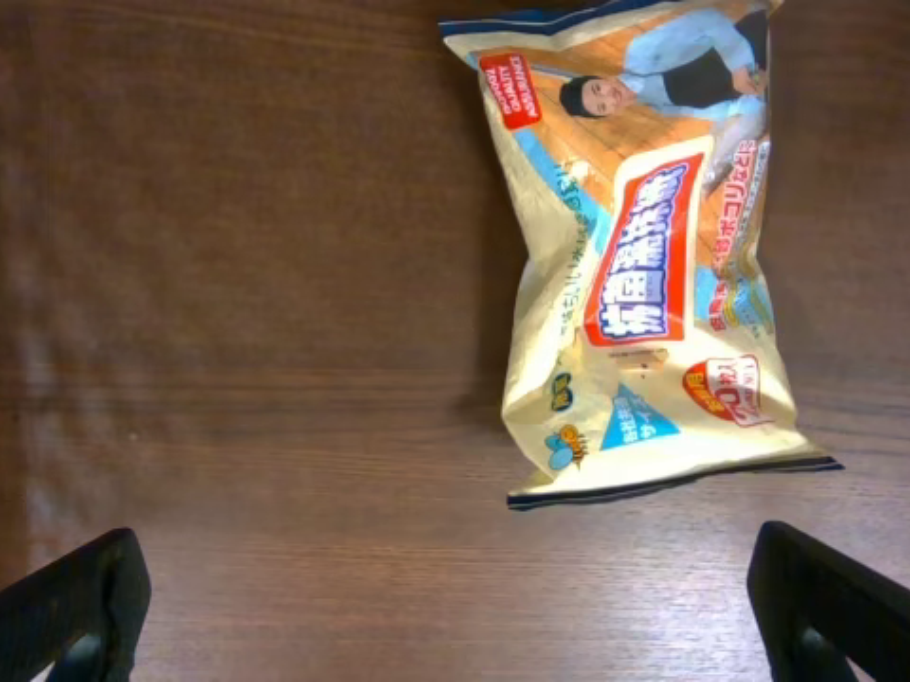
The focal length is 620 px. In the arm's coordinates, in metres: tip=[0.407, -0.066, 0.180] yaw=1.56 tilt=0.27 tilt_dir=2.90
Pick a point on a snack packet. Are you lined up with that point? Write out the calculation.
Snack packet: pixel (647, 404)
Where the gripper would land: (427, 337)
Gap right in the image ~ 0.091 m
Gap up in the image ~ -0.022 m
Image right, in the arm's axes = (cos(yaw), sin(yaw)) = (cos(1.56), sin(1.56)) = (0.011, 1.000)
Image up, in the arm's axes = (-sin(yaw), cos(yaw)) = (-1.000, 0.011)
Move = gap right * image right + gap up * image up = 0.091 * (0.011, 1.000) + (-0.022) * (-1.000, 0.011) = (0.023, 0.091) m
Target = tip + move = (0.407, -0.066) + (0.023, 0.091) = (0.430, 0.025) m
Length of the move = sqrt(0.023**2 + 0.091**2) = 0.094 m
Lined up (within 0.02 m)? 0.094 >= 0.02, so no
